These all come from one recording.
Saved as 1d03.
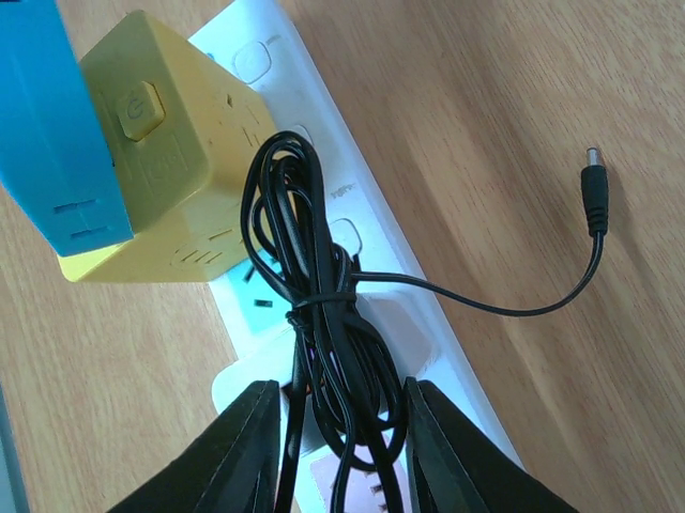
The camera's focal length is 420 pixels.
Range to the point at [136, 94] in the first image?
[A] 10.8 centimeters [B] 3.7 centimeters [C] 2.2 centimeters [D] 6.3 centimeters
A
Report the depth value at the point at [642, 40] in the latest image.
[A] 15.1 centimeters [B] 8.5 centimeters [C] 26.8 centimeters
A
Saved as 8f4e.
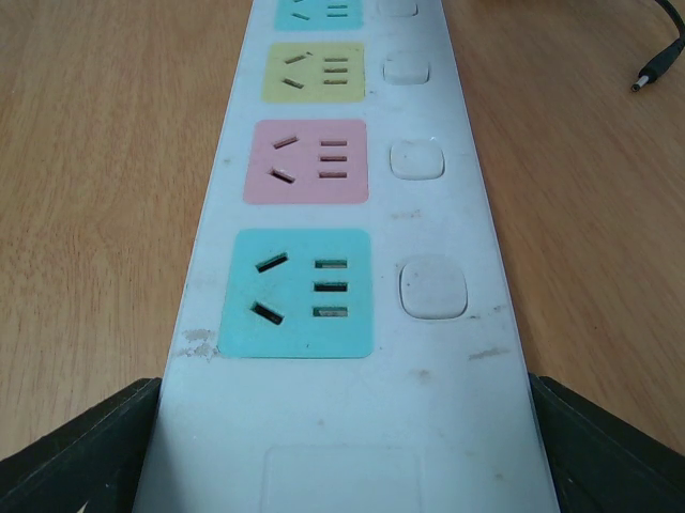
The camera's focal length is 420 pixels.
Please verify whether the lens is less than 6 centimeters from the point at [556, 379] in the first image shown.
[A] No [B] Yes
A
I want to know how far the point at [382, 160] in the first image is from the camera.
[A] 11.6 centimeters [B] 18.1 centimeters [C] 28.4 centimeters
B
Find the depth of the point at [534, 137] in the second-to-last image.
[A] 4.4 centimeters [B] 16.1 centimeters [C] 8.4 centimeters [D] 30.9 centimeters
B
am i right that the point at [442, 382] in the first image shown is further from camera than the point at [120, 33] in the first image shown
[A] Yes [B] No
A
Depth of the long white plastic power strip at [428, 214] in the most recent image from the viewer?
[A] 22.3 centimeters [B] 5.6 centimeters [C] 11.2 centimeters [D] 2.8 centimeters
C
